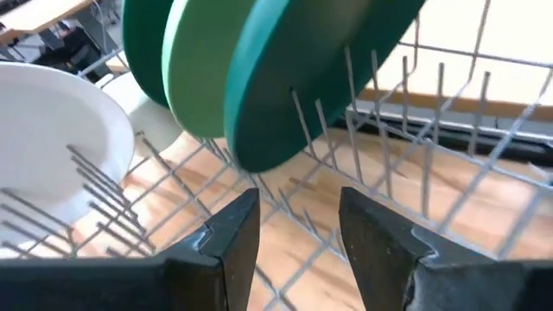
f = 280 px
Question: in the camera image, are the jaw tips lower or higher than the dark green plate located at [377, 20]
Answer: Lower.

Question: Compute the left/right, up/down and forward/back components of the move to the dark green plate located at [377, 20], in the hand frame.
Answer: Right 95 mm, then up 84 mm, then forward 226 mm.

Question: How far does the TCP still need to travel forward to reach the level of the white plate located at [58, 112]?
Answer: About 192 mm.

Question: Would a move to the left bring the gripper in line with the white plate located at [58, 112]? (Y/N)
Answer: Y.

